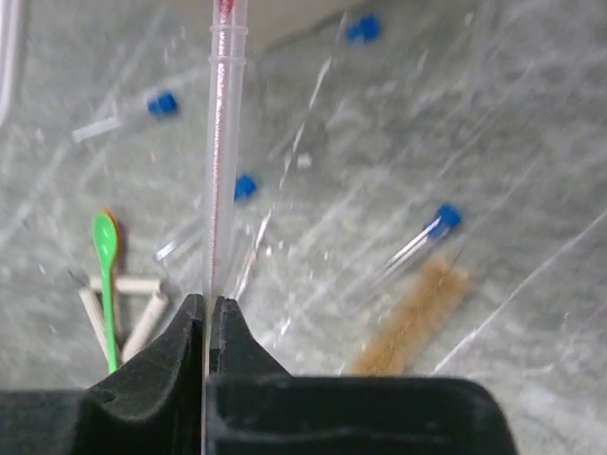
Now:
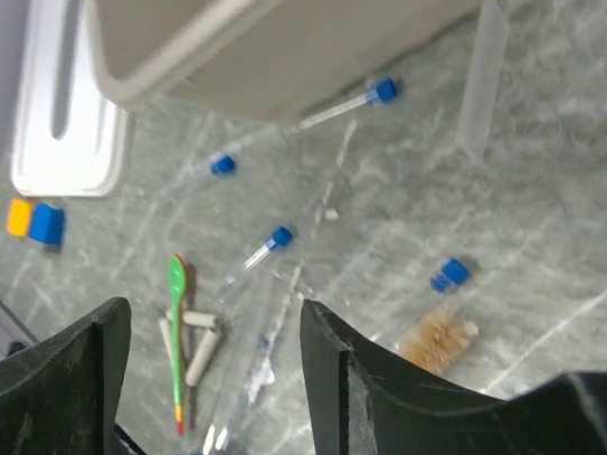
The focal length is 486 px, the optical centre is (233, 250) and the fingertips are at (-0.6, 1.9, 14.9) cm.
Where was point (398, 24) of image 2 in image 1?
out of view
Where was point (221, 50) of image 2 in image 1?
out of view
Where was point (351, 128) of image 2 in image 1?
[324, 68]
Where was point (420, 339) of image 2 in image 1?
[424, 284]
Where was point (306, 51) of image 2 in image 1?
out of view
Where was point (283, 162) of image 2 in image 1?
[241, 103]
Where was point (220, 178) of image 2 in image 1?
[158, 119]
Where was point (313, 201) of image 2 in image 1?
[281, 147]
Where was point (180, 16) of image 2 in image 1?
out of view
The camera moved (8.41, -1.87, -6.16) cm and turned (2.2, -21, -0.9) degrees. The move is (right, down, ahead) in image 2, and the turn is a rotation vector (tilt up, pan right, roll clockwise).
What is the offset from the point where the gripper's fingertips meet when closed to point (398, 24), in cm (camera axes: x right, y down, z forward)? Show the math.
In image 1: out of view, so can't triangulate
Depth ≈ 26.1 cm
Right of the camera ≈ 8.9 cm
Down from the camera ≈ -12.3 cm
From the fingertips = (right, down, depth) - fingertips = (8.9, -12.3, 26.1) - (-0.6, 1.9, 14.9) = (9.5, -14.2, 11.2) cm
Would closing now pinch that exact spot? no
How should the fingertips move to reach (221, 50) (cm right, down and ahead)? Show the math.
In image 1: out of view, so can't triangulate
Depth ≈ 22.9 cm
Right of the camera = (x - centre x) · depth / focal length = (221 - 233) · 22.9 / 486 = -0.6 cm
Down from the camera = (y - centre y) · depth / focal length = (50 - 250) · 22.9 / 486 = -9.4 cm
From the fingertips = (right, down, depth) - fingertips = (-0.6, -9.4, 22.9) - (-0.6, 1.9, 14.9) = (0.0, -11.3, 8.0) cm
Would closing now pinch that exact spot? no
